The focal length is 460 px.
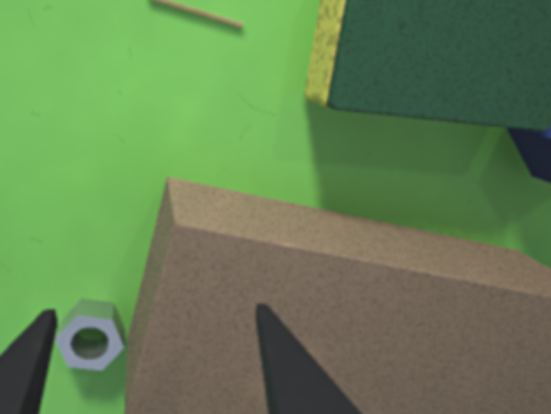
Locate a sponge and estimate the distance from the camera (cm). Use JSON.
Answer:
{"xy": [444, 34], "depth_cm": 21.3}

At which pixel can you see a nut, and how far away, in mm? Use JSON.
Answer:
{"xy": [86, 348], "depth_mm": 251}

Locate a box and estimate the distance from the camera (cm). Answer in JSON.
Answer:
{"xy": [369, 316], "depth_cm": 22.0}

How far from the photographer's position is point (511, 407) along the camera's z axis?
261 millimetres

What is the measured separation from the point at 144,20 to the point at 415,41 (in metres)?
0.124

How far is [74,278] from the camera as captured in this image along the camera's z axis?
242 millimetres

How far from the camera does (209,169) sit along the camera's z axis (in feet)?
0.795

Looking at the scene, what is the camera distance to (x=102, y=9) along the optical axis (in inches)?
7.86

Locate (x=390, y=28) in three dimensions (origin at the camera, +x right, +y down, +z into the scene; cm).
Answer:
(4.8, -7.8, 20.5)

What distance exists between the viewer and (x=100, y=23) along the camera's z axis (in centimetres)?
20.1

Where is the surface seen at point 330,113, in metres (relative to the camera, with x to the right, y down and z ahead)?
(0.027, -0.051, 0.251)

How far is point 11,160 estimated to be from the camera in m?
0.211

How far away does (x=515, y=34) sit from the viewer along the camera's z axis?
222 mm

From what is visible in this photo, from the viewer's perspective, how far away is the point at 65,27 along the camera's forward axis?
7.77 inches
